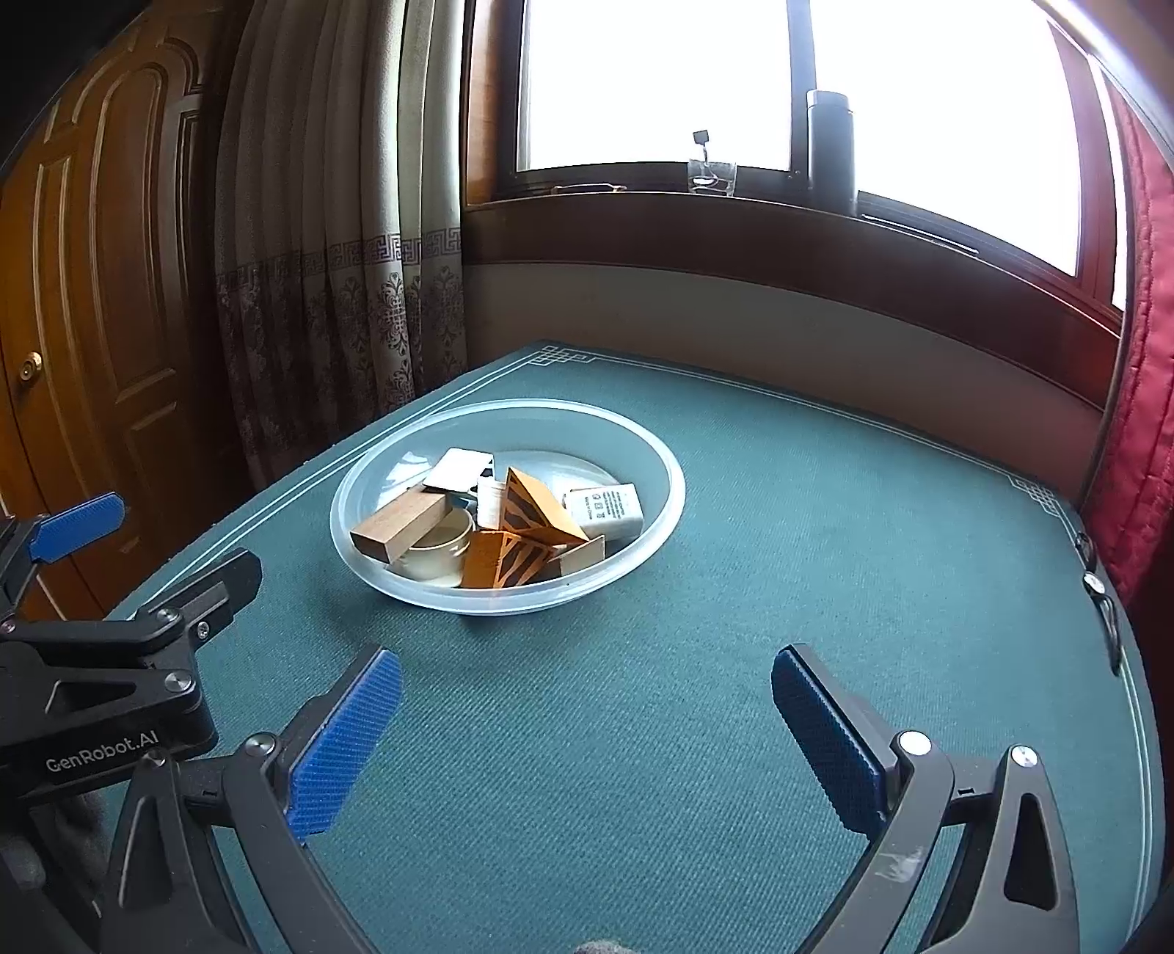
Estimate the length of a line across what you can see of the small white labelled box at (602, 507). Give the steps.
Real size ≈ 3.3 cm
Opposite edges: (600, 486), (606, 541)
Size in the image = √((606 - 600)² + (541 - 486)²) = 55 px
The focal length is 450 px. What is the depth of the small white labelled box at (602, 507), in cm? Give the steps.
Distance from the camera = focal length × real size / size in the image = 450 × 3.3 / 55 = 27.0 cm
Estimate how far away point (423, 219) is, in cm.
59.9
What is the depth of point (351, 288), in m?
0.649
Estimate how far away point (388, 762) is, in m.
0.157
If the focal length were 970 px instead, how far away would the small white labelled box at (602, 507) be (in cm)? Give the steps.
Distance from the camera = focal length × real size / size in the image = 970 × 3.3 / 55 = 58.2 cm
